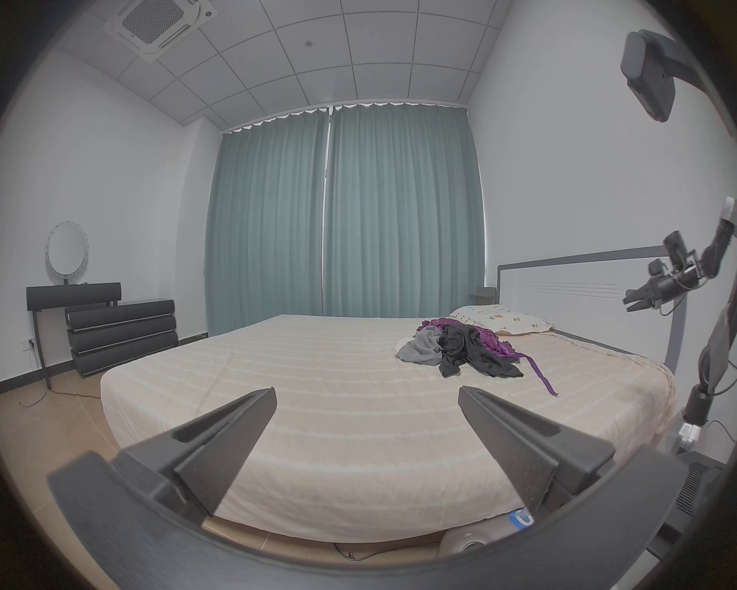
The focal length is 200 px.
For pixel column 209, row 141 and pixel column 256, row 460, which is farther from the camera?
Pixel column 209, row 141.
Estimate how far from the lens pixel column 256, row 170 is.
~1.98 meters.
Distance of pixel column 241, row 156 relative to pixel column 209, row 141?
~0.59 meters.
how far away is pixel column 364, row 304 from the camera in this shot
~2.00 meters.
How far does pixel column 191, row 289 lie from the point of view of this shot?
~1.91 meters.
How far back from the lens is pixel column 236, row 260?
~2.06 meters.
